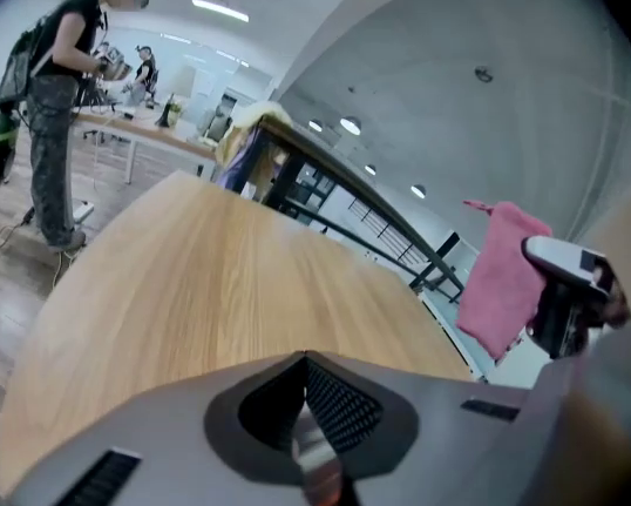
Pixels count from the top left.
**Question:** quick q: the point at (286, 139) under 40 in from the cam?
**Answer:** Yep

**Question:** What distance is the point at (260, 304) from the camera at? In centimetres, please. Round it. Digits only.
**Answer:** 24

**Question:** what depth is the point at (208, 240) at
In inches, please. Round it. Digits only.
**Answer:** 11

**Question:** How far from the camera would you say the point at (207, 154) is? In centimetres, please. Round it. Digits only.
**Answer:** 71

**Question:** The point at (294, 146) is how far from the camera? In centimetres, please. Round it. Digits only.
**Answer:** 56

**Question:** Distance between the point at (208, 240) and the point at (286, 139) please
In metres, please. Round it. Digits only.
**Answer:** 0.46

